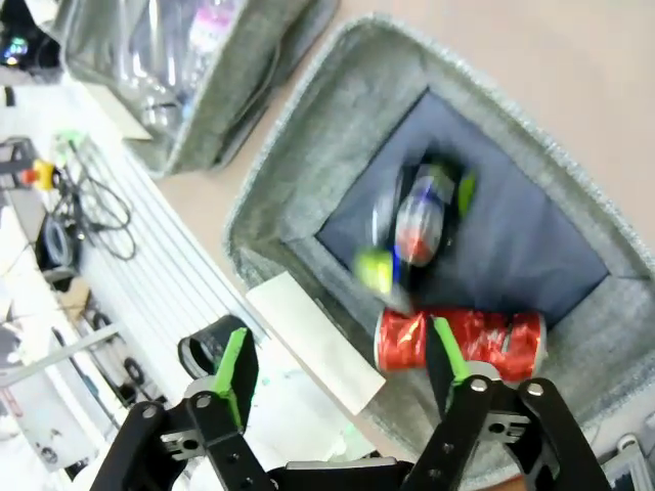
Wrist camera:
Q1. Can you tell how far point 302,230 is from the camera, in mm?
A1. About 338 millimetres.

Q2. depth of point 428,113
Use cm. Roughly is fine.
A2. About 27 centimetres from the camera.

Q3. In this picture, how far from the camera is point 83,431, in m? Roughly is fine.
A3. Point 83,431 sits about 0.85 metres away.

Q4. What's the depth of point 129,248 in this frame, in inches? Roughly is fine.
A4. 28 inches or so.

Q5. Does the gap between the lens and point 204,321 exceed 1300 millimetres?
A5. no

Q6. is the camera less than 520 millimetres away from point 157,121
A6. yes

